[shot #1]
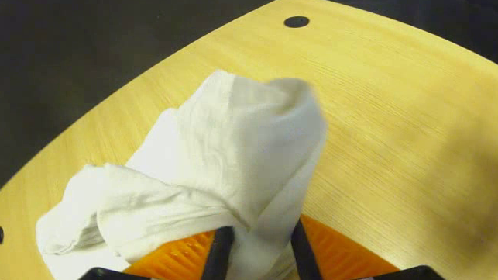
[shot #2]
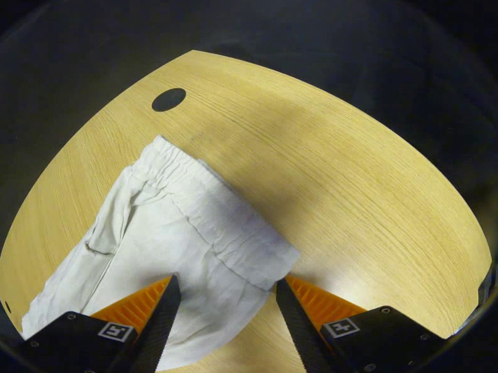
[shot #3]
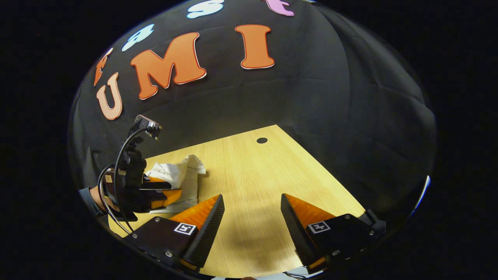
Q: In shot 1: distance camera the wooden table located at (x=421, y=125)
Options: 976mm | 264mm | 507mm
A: 264mm
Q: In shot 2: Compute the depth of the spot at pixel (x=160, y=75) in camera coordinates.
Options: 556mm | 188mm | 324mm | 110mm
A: 324mm
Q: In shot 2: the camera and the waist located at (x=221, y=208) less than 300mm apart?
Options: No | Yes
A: Yes
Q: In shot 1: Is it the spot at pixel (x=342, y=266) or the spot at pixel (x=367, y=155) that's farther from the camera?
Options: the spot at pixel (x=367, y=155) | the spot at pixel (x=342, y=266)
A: the spot at pixel (x=367, y=155)
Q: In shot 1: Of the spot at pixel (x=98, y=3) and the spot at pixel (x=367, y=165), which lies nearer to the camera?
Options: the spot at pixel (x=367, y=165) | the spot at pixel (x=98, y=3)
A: the spot at pixel (x=367, y=165)
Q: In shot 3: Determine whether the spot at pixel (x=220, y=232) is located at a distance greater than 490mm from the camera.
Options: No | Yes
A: No
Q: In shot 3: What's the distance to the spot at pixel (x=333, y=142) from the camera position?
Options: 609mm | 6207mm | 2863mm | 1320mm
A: 609mm
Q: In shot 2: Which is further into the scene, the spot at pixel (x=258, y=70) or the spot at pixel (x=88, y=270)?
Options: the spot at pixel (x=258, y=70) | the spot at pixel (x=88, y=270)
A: the spot at pixel (x=258, y=70)
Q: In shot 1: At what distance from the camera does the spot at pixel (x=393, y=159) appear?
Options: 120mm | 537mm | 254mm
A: 254mm
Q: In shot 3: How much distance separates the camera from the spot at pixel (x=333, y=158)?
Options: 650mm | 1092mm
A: 650mm
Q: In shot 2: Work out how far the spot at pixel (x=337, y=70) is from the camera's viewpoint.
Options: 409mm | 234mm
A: 409mm
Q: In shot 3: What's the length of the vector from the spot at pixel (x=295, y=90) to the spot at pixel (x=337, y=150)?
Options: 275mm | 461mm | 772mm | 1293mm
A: 461mm
